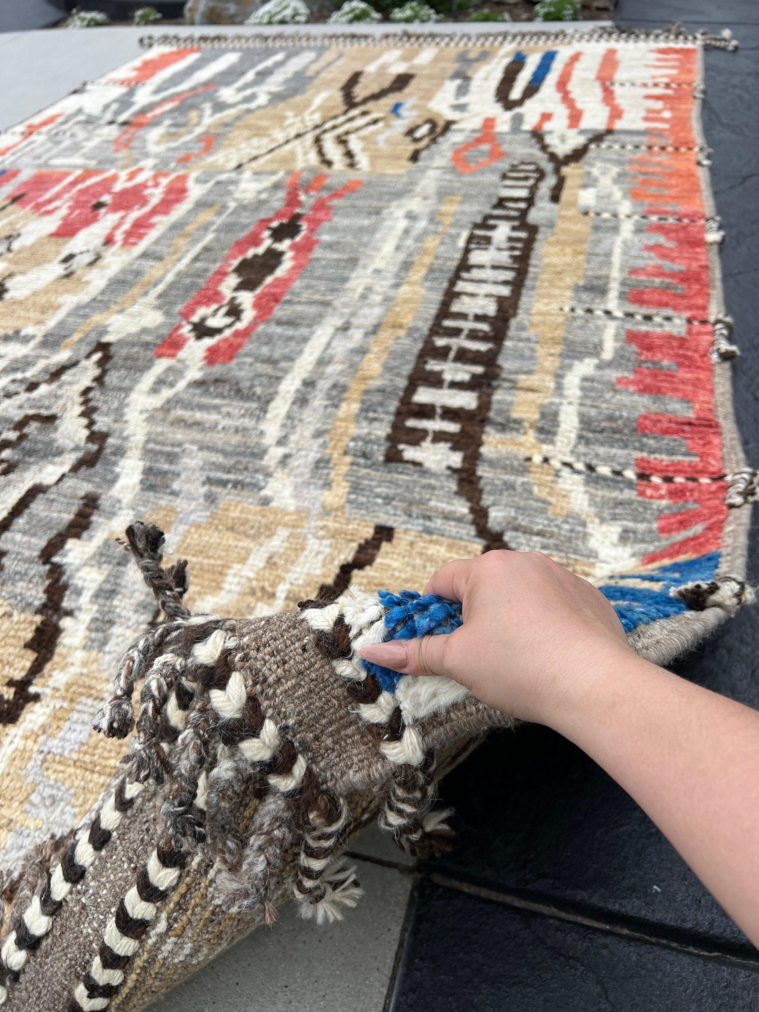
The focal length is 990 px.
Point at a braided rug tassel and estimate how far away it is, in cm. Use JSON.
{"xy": [324, 867], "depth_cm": 53.9}
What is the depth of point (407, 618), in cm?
53.8
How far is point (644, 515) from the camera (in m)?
0.77
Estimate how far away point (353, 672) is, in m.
0.54
